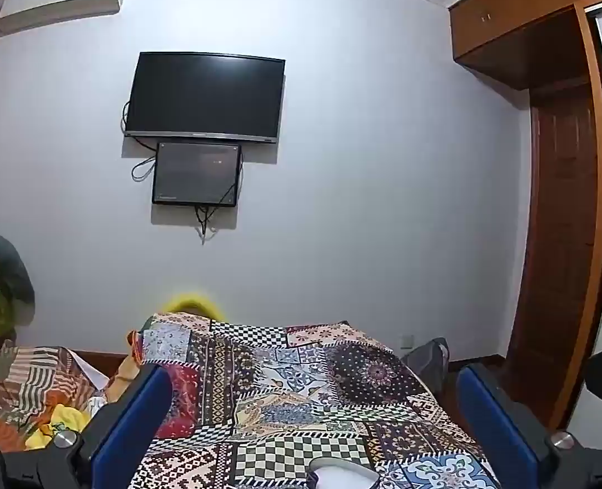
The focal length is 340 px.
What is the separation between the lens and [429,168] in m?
1.816

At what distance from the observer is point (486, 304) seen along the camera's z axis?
2.029 m

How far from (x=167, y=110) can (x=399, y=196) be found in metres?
1.267

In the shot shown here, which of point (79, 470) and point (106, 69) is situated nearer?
point (79, 470)

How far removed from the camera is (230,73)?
1.462 meters

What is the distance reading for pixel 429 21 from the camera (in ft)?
5.665

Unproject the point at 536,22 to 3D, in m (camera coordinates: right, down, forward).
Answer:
(1.105, -1.108, 1.086)

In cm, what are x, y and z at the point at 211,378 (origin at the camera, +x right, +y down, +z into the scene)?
(-21.8, 31.8, 75.7)

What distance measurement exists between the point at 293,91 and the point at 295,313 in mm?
1135

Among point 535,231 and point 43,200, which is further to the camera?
point 535,231

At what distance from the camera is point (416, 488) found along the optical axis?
37.1cm

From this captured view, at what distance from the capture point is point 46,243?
1381 millimetres

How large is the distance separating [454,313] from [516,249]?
0.662m

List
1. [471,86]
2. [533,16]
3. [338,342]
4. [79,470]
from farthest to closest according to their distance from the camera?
[471,86] > [533,16] > [338,342] > [79,470]

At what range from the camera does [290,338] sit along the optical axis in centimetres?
102.7

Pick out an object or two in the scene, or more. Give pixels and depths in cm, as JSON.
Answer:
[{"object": "patchwork bedspread", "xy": [292, 401], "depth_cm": 68.6}, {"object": "heart-shaped purple tin", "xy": [342, 487], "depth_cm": 36.0}]

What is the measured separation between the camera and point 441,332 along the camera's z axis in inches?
77.33

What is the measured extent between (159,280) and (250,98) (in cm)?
96.8
